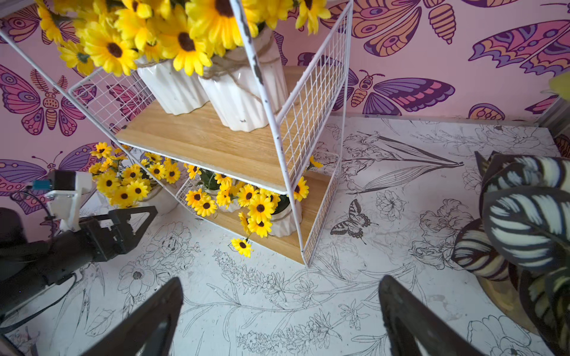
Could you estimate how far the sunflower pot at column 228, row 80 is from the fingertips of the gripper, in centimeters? 16.9
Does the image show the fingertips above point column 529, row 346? yes
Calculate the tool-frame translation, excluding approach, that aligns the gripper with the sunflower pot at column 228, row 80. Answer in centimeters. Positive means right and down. [-5.0, -7.8]
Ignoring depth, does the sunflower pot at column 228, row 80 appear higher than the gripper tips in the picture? yes
